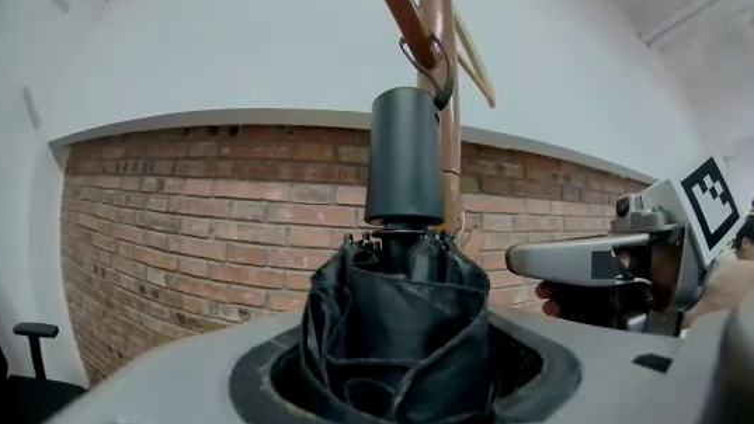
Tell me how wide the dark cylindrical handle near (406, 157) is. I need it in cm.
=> 3.3 centimeters
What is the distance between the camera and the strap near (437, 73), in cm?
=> 13.9 centimeters
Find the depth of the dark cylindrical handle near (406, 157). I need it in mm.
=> 94 millimeters
